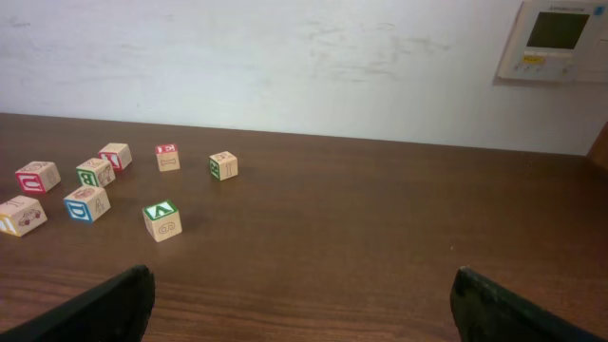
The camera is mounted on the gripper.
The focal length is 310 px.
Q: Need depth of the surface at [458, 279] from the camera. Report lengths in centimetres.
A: 9.2 cm
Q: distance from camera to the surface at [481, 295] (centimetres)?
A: 8.0 cm
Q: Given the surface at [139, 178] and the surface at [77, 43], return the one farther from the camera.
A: the surface at [77, 43]
